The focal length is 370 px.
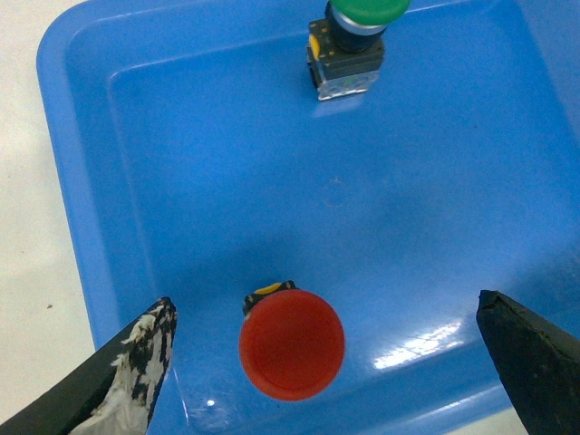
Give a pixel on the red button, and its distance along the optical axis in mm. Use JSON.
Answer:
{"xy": [292, 343], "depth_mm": 129}

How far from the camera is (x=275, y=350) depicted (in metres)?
0.13

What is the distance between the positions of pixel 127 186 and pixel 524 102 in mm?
257

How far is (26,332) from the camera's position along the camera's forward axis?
19.2 centimetres

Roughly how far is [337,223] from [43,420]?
0.17 metres

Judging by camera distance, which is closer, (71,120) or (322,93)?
(71,120)

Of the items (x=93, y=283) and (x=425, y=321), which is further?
(x=425, y=321)

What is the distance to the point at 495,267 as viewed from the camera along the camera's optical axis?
0.733 ft

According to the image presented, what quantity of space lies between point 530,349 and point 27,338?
22.6 centimetres

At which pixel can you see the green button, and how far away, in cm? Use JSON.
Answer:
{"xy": [355, 37], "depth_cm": 17.1}

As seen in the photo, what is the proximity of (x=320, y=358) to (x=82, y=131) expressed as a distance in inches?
6.28

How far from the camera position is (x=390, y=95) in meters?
0.23

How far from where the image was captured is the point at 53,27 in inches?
7.31

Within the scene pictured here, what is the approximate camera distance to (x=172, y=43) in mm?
214

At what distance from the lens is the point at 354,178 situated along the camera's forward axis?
22.2 cm

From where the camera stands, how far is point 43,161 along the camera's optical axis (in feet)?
0.68

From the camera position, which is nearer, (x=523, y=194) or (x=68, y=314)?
(x=68, y=314)

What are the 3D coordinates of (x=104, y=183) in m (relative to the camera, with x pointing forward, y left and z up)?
(0.188, 0.100, 0.023)

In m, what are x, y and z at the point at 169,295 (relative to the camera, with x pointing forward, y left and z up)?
(0.199, 0.070, -0.037)
